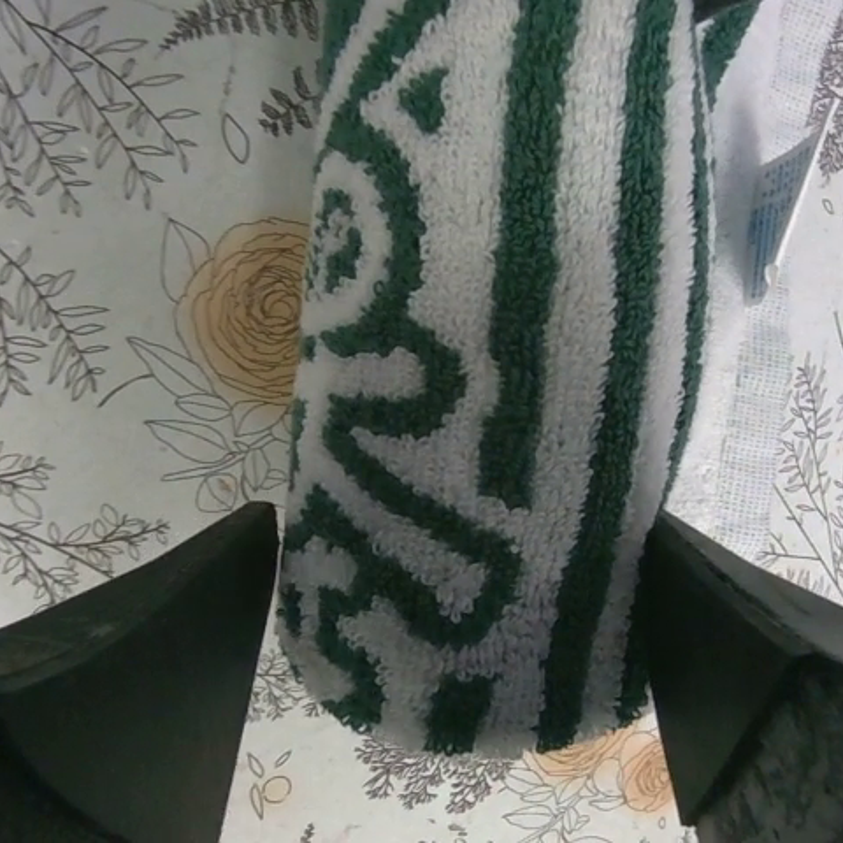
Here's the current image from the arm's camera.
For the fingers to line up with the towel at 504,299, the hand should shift 8mm to the right.
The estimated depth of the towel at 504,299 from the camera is 106mm.
